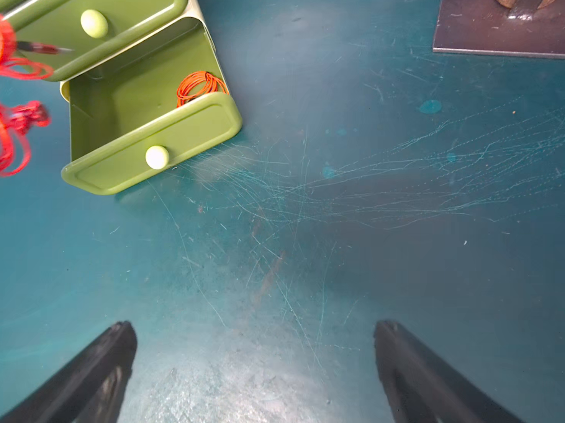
The surface at (146, 185) and the surface at (549, 323): which is further from the camera? Return JSON.
=> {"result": "surface at (146, 185)"}
Checking: how far is the surface at (537, 180) from my camera right now (inches)? Return JSON.
=> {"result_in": 9.8}
How far does the surface at (92, 184) sit from the surface at (146, 185) (inches)? Return JSON.
=> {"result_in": 2.3}
